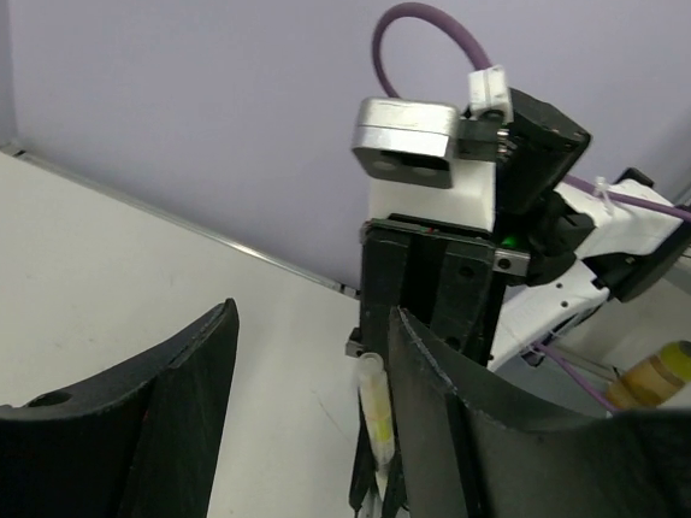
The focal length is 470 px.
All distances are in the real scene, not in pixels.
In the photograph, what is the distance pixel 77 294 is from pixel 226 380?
22.94 inches

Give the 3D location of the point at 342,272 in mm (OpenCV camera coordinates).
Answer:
(-6, 26, 886)

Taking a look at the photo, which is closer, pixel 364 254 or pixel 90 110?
pixel 364 254

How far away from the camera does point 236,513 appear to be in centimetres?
49.9

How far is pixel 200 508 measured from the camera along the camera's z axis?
4.31 inches

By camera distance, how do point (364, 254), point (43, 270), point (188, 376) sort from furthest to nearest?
1. point (43, 270)
2. point (364, 254)
3. point (188, 376)

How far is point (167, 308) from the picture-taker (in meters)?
0.658

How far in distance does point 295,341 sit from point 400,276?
20.32 inches

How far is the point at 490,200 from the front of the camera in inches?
8.76

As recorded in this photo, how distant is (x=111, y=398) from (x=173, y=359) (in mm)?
22

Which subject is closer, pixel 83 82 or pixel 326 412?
pixel 326 412

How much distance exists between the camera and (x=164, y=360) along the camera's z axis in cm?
9.4

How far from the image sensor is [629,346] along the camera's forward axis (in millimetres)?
972

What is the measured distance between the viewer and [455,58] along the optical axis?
2.114ft

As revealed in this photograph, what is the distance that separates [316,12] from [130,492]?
675 millimetres

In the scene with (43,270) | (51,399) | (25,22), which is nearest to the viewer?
(51,399)

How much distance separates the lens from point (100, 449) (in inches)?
2.41

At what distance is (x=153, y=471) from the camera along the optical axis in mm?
80

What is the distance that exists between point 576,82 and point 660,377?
52.5 centimetres

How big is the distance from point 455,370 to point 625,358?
105.9 centimetres

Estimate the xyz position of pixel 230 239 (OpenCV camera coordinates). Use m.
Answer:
(-0.203, -0.035, 0.827)

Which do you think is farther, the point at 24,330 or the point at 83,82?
the point at 83,82

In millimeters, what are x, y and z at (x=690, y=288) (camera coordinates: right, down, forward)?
(539, 46, 745)
